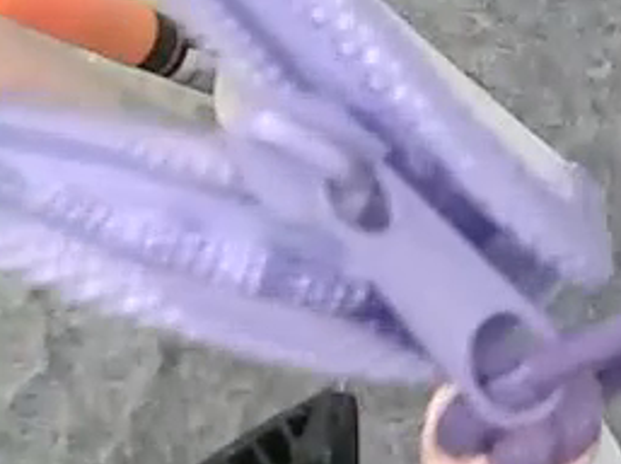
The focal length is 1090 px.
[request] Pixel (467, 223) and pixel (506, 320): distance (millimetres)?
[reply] 12 millimetres
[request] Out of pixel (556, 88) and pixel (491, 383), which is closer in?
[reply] pixel (491, 383)
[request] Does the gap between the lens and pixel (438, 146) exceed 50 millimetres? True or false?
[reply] true
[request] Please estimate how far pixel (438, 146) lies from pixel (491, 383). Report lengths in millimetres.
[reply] 27 millimetres
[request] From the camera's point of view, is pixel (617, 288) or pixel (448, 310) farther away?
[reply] pixel (617, 288)
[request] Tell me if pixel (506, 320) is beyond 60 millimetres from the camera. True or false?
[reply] true
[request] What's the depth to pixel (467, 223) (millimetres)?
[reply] 122 millimetres
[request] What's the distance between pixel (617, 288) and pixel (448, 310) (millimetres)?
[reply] 155 millimetres
